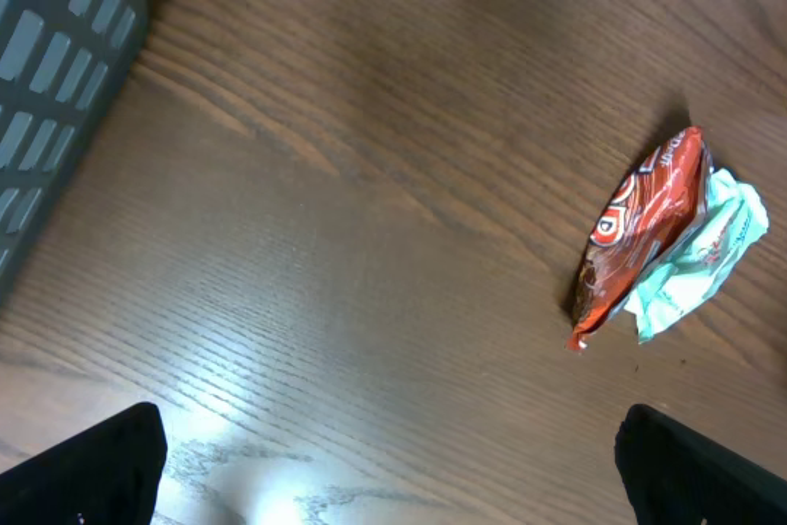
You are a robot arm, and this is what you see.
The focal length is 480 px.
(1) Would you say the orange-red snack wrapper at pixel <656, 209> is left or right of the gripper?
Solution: right
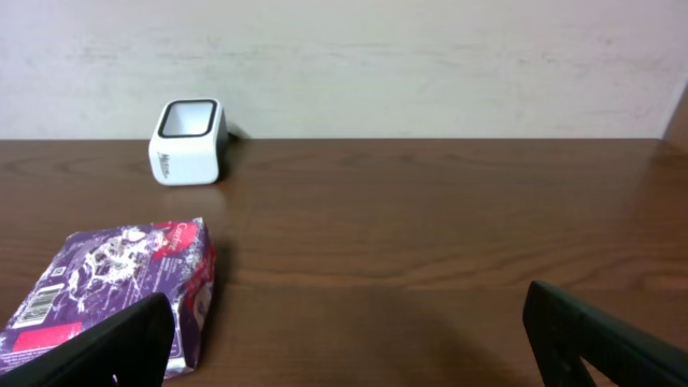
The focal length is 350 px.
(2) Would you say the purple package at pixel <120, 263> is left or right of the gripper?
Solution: left
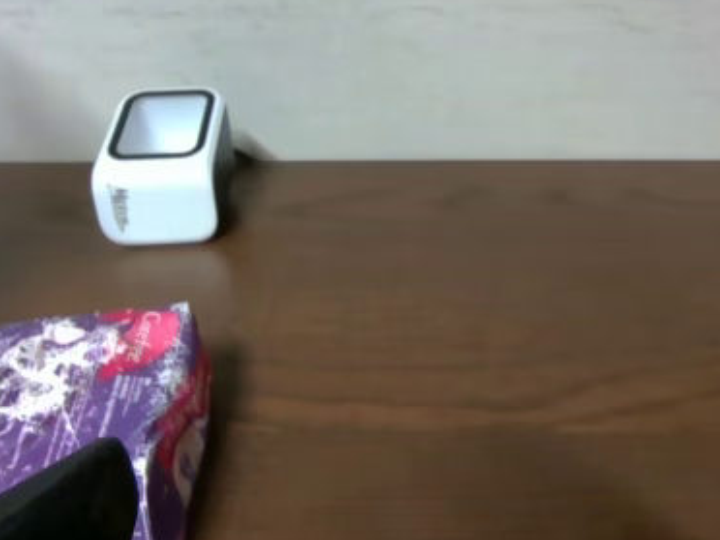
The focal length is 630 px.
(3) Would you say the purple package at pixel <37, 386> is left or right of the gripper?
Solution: left
